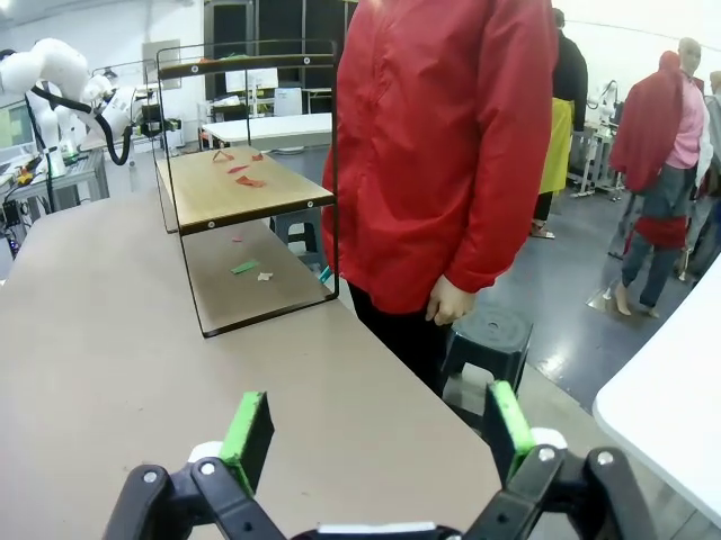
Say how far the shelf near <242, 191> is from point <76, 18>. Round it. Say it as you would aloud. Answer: six hundred thirty-two centimetres
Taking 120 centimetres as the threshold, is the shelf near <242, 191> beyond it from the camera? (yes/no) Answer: no
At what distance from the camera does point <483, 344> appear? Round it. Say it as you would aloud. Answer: one hundred twenty centimetres
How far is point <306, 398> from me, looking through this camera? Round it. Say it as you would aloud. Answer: forty-three centimetres
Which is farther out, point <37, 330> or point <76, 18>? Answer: point <76, 18>
